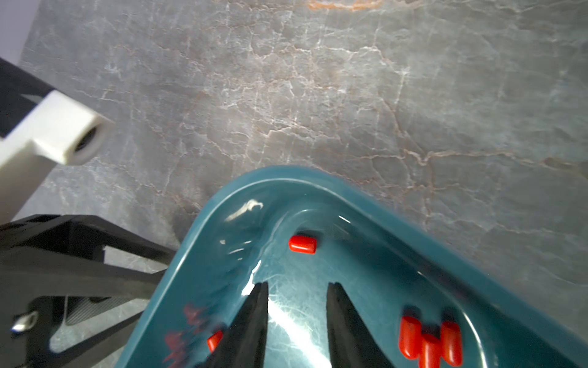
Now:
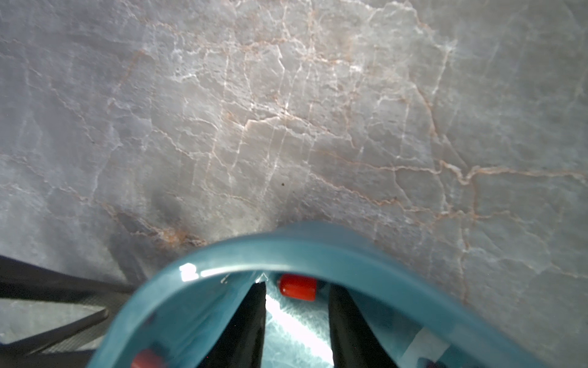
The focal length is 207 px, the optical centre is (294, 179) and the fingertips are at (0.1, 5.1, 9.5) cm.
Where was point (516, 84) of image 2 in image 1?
[454, 92]
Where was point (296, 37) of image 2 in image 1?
[301, 74]
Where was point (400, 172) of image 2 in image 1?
[375, 159]
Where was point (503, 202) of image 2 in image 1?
[453, 177]
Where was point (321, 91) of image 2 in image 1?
[318, 108]
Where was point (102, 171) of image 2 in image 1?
[173, 171]
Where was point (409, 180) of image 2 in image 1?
[382, 165]
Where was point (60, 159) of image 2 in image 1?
[146, 165]
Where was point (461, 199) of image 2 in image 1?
[422, 176]
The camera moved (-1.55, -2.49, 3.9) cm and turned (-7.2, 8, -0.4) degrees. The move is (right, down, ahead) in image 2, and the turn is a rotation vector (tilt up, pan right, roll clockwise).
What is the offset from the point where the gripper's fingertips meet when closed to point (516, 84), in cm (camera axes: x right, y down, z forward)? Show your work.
In image 1: (454, 92)
Lens distortion: small
With the camera's turn undone = (454, 92) rotated by (7.2, -8, 0.4) degrees = (420, 71)
Shift in x = 420 − 516 = -96 px
Pixels from centre = 420 − 294 = 126 px
Depth = (focal length × move right − pixels from centre × move ahead) / shift = (207 × (-1.55) − 126 × 3.9) / (-96) = (-320.85 − 491.4) / (-96) = -812.25 / (-96) = 8.5 cm
Right of the camera ≈ 9.1 cm
Down from the camera ≈ -3.6 cm
From the fingertips = (right, down, depth) − fingertips = (9.1, -3.6, 8.5) − (0.1, 5.1, 9.5) = (9.0, -8.7, -1.0) cm
Is that point where the fingertips would close? no
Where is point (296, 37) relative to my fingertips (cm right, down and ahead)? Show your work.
In image 1: (301, 74)
Lens distortion: small
With the camera's turn undone = (301, 74) rotated by (7.2, -8, 0.4) degrees = (272, 38)
Shift in x = 272 − 296 = -24 px
Pixels from centre = 272 − 294 = -22 px
Depth = (focal length × move right − pixels from centre × move ahead) / shift = (207 × (-1.55) − (-22) × 3.9) / (-24) = (-320.85 − (-85.8)) / (-24) = -235.05 / (-24) = 9.8 cm
Right of the camera ≈ 0.1 cm
Down from the camera ≈ -6.3 cm
From the fingertips = (right, down, depth) − fingertips = (0.1, -6.3, 9.8) − (0.1, 5.1, 9.5) = (0.0, -11.4, 0.3) cm
Is that point where the fingertips would close? no
